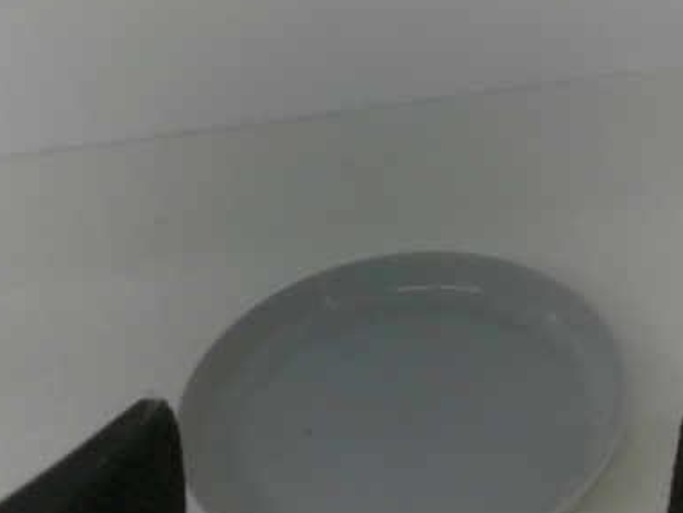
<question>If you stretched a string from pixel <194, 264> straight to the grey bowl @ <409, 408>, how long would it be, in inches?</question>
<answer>7.3</answer>
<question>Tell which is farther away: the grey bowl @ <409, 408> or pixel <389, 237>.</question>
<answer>pixel <389, 237></answer>
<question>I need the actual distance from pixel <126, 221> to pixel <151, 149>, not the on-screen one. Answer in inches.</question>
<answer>4.4</answer>
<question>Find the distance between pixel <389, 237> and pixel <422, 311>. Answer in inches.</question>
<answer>3.2</answer>
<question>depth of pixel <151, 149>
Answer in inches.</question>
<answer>24.9</answer>
